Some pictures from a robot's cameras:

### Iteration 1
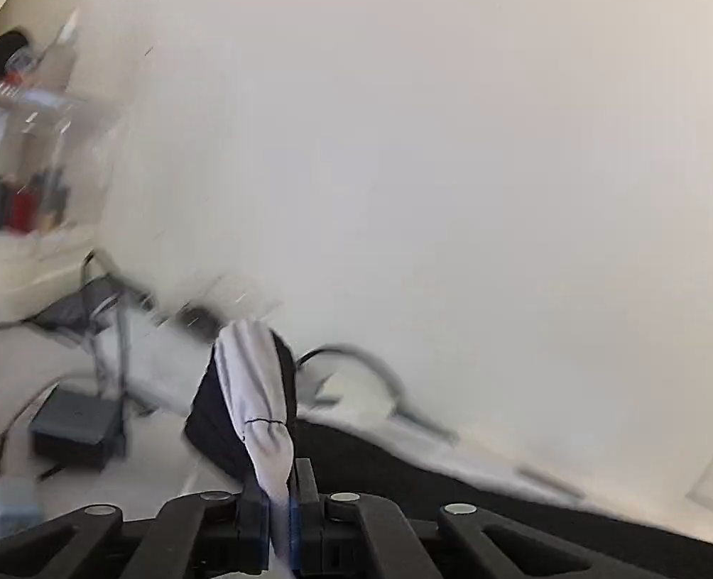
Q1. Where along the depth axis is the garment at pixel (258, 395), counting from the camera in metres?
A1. 0.132 m

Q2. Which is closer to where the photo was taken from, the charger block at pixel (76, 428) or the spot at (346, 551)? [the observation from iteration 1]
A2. The spot at (346, 551)


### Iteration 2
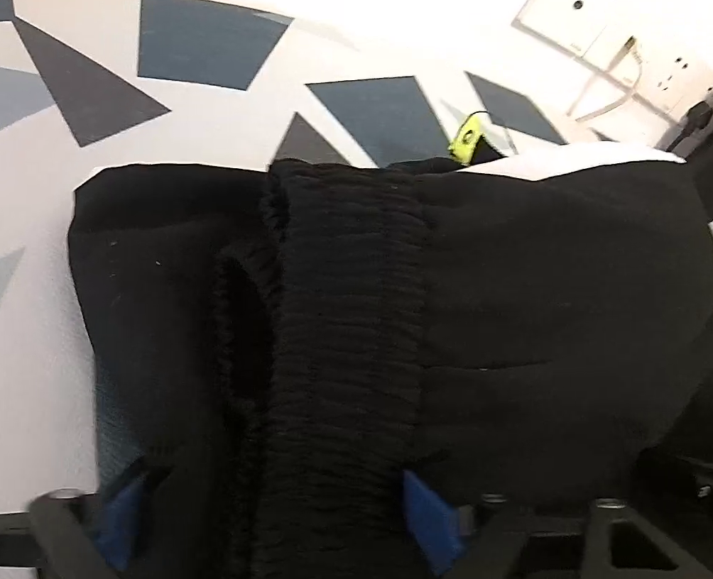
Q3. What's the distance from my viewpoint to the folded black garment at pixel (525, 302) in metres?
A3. 0.172 m

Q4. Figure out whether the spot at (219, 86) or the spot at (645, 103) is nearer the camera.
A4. The spot at (219, 86)

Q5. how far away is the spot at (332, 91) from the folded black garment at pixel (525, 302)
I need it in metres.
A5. 0.211 m

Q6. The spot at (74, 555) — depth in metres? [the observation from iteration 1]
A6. 0.066 m

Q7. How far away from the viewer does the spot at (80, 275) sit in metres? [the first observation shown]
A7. 0.574 m

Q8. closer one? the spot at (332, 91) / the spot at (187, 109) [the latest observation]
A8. The spot at (187, 109)

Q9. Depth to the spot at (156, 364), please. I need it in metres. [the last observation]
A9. 0.137 m

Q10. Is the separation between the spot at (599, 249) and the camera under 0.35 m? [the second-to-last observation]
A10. No

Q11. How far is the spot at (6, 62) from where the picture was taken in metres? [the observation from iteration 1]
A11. 0.449 m

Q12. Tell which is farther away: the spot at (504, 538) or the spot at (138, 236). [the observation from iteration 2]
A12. The spot at (138, 236)

